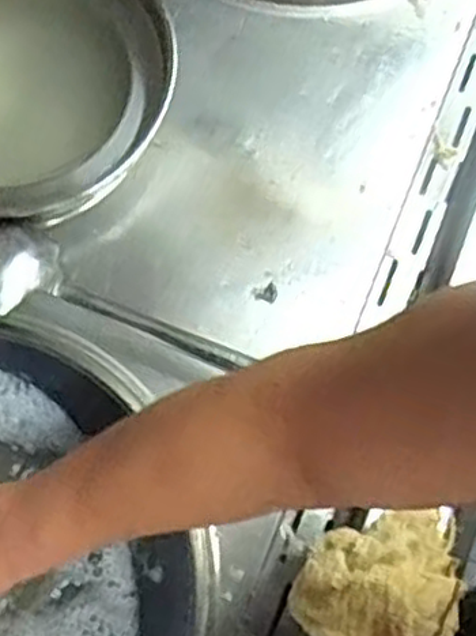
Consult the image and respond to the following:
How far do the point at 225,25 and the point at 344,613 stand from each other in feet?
1.866

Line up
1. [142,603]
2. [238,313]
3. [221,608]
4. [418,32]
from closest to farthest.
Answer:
[142,603]
[221,608]
[238,313]
[418,32]

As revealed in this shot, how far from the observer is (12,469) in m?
0.668

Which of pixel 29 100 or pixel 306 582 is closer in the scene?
pixel 306 582

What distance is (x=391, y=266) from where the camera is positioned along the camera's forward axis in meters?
0.830

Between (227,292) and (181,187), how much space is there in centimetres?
11.3

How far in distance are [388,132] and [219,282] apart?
23.0cm

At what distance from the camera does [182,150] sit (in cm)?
84.7

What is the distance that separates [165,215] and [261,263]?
104 mm

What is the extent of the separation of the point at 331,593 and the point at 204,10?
1.888ft

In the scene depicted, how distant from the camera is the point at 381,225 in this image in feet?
2.779

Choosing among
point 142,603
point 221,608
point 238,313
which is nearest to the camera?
point 142,603

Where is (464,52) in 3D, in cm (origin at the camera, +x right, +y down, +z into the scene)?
(22.7, -26.8, 89.6)

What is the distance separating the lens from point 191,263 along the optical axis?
2.702 ft

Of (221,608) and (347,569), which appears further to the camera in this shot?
(221,608)

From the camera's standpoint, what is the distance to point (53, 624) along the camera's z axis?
0.649 metres

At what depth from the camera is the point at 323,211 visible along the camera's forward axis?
841 mm

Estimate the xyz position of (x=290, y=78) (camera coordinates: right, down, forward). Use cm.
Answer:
(5.1, -24.0, 87.5)

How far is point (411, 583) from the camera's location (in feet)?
2.127

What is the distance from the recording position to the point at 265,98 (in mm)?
871

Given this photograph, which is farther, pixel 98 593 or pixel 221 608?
pixel 221 608

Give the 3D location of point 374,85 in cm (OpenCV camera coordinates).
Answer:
(13.6, -23.4, 88.4)

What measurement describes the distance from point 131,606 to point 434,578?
22.7 centimetres
